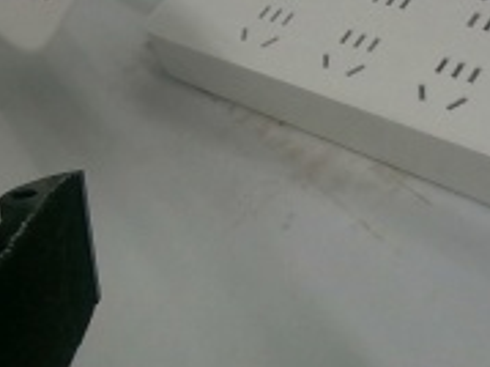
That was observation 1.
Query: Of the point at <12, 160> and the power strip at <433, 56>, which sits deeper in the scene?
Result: point at <12, 160>
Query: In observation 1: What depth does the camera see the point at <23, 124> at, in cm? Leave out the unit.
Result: 31.7
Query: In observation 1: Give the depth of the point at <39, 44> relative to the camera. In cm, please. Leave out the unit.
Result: 17.3
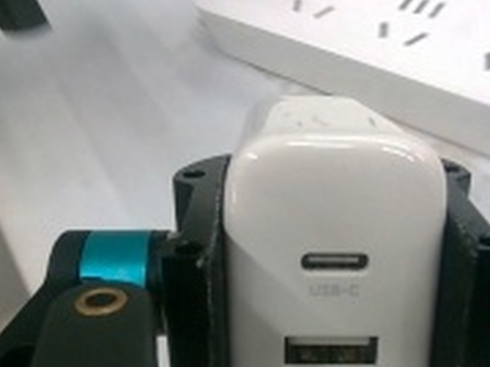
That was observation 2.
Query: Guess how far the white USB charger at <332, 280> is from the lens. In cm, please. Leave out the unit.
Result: 9.3
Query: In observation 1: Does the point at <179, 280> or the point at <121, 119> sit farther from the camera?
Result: point at <121, 119>
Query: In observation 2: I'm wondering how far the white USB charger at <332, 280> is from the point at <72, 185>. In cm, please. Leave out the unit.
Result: 21.5
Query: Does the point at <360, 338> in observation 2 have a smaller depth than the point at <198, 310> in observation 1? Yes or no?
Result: Yes.
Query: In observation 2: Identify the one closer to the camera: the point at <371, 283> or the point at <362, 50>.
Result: point at <371, 283>
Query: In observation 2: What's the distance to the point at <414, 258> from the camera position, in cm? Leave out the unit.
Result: 9.2
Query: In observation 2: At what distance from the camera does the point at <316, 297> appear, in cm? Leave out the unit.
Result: 9.4
